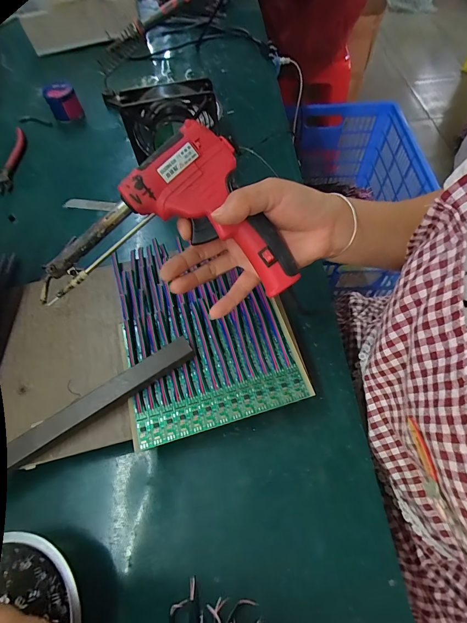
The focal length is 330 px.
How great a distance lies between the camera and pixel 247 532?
0.915 feet

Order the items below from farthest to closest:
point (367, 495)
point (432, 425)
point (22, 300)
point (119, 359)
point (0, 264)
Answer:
point (0, 264)
point (22, 300)
point (119, 359)
point (367, 495)
point (432, 425)

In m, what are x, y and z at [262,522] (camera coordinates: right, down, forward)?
(0.025, 0.181, 0.282)

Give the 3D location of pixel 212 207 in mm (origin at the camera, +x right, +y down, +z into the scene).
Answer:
(-17, -83, 264)

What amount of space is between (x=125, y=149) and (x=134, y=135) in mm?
102

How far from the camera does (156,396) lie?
30.6 cm

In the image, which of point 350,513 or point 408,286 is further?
point 350,513

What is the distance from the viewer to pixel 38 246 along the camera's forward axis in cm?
45.1

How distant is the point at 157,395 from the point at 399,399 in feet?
0.697

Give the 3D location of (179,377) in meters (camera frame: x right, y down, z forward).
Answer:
(-0.051, 0.063, 0.315)

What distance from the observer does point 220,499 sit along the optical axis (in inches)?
11.47

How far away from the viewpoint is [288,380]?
306mm

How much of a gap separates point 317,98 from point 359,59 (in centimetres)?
26.7

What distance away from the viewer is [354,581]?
25.5 cm

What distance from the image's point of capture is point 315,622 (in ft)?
0.804

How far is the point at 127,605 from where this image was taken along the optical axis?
0.259 metres

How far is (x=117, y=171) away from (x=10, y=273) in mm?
221

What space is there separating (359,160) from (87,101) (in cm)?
101.4

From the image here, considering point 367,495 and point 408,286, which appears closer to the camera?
point 408,286

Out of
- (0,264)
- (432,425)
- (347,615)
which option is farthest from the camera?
(0,264)

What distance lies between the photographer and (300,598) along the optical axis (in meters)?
0.254

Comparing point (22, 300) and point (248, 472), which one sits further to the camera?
point (22, 300)

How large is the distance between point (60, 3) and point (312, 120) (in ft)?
2.499
